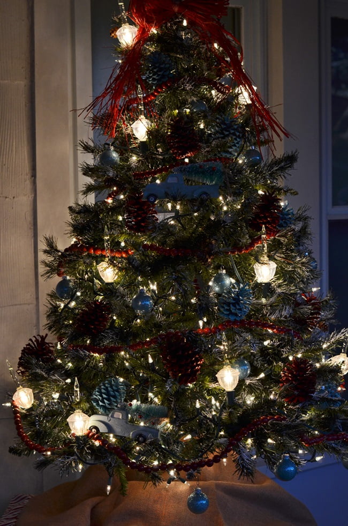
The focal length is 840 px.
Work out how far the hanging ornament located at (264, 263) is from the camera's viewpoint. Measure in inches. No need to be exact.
It's 61 in away.
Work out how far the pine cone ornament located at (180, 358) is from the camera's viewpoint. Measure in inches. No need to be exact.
It's 59 in away.
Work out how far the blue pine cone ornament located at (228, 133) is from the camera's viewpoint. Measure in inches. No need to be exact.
It's 62 in away.
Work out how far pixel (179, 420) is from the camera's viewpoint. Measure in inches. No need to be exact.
It's 60 in away.
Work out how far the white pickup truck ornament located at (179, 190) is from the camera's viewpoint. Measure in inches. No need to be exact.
It's 61 in away.
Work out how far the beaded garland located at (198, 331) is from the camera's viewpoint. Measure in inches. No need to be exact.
It's 61 in away.
